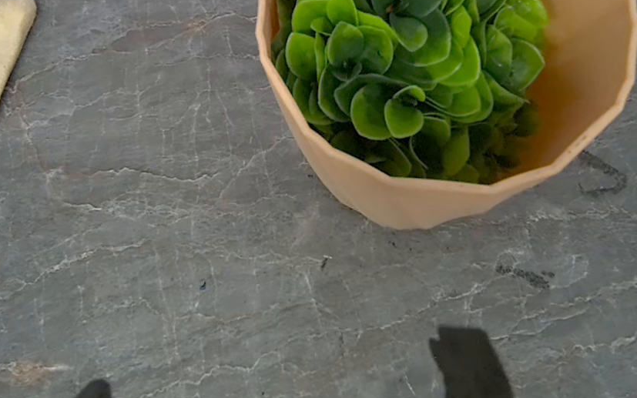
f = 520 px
(1) Estimate the distance that separates the point at (557, 375) and the plant pot at pixel (420, 196). Tell me briefly.
Solution: Around 5.8 in, point to point.
(2) Which is at less depth: the plant pot at pixel (420, 196) or the point at (229, 376)? Tell me briefly.
Solution: Going with the plant pot at pixel (420, 196).
(3) Straight-line distance, the point at (152, 295) to the point at (380, 391)? Tell me briefly.
Solution: approx 4.9 in
(4) How far is the point at (557, 375) from me, looking through this camera? Tell me briefly.
Solution: Roughly 10.6 in from the viewpoint.
